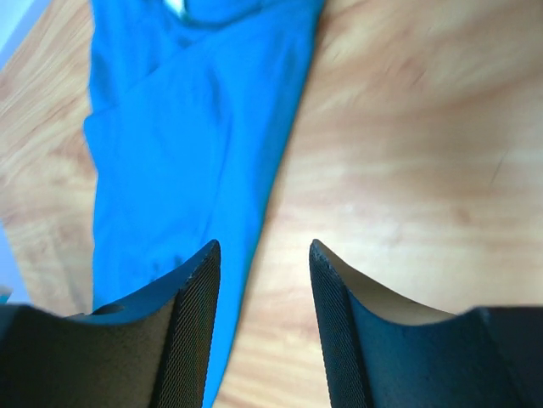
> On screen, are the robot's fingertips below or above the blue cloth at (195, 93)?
Below
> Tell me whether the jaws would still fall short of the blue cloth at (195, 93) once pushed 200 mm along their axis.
No
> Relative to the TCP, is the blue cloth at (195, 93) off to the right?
No
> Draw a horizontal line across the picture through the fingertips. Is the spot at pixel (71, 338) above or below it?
Below
